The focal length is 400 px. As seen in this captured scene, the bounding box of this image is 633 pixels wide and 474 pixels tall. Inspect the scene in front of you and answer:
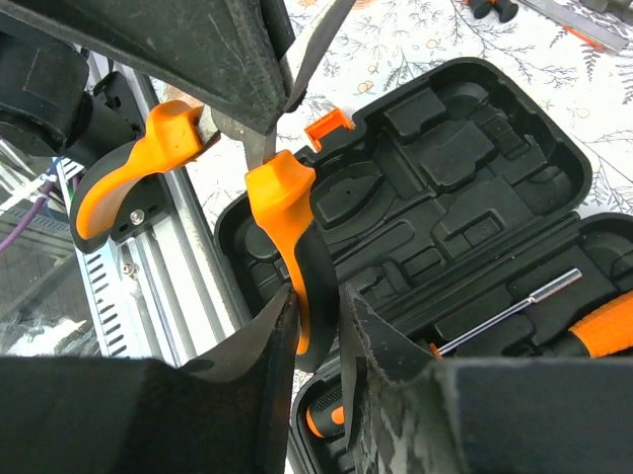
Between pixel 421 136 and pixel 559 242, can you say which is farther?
pixel 421 136

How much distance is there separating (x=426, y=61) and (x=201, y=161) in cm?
22.5

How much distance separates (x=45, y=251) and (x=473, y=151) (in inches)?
16.86

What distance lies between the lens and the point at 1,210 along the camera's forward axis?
44.9 centimetres

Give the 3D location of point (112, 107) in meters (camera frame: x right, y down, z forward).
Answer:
(-0.222, -0.141, 0.432)

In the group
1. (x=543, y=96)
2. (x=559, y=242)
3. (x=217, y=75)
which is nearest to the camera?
(x=217, y=75)

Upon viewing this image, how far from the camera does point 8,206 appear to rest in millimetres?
449

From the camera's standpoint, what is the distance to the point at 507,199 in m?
0.264

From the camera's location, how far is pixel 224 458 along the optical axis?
1.73 inches

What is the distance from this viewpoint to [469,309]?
0.254 metres

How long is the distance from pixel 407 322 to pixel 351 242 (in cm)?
7.6

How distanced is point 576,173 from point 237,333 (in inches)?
10.23

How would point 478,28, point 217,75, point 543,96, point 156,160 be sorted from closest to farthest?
point 217,75, point 156,160, point 543,96, point 478,28

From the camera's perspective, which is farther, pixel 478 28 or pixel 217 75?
pixel 478 28

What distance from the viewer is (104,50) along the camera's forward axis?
96 mm

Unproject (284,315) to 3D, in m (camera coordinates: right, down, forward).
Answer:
(-0.009, 0.022, 0.109)

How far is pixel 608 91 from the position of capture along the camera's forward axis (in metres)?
0.289

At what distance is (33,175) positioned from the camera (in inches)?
17.74

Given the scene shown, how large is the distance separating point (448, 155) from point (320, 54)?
0.682ft

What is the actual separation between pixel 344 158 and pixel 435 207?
3.12 inches

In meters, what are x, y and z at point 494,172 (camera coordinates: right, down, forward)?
(0.129, -0.047, 0.287)

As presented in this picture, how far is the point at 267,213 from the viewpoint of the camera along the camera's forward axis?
114 mm

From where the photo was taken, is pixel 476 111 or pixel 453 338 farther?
pixel 476 111
